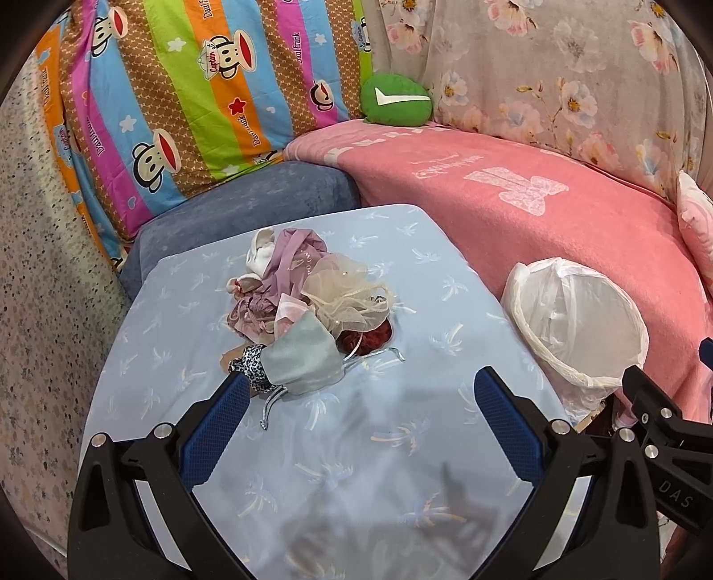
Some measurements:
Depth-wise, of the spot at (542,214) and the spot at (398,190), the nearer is the spot at (542,214).
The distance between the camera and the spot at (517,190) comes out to 52.5 cm.
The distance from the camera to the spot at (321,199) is 81.8 cm.
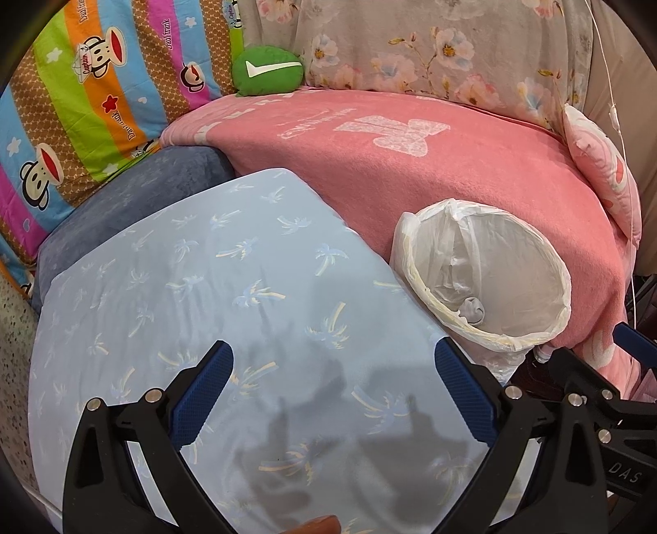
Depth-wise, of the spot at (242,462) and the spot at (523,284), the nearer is the spot at (242,462).
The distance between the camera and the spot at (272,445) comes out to 16.3 cm.
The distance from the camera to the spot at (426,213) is 32.8 cm.
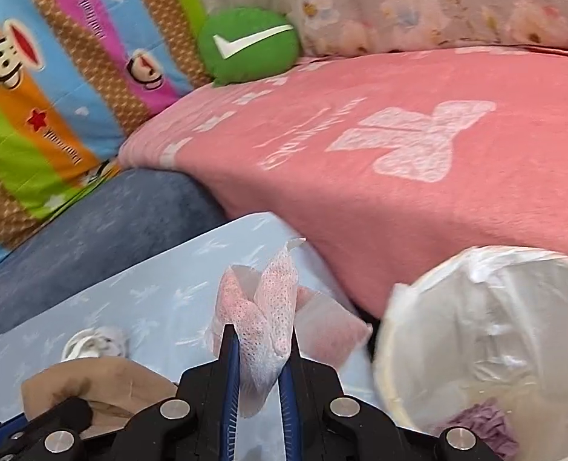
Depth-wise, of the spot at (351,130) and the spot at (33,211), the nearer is the spot at (351,130).
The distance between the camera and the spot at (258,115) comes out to 86.3 cm.
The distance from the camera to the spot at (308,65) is 118.9 cm.
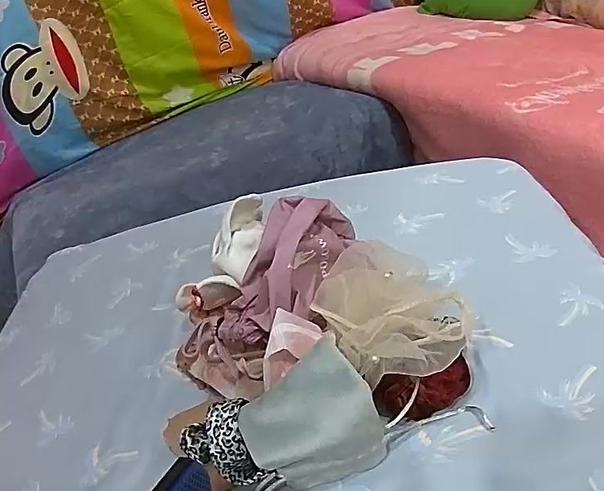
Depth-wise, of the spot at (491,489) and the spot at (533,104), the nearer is the spot at (491,489).
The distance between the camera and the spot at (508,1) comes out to 115.1 cm.
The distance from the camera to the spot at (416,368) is 27.7 cm.
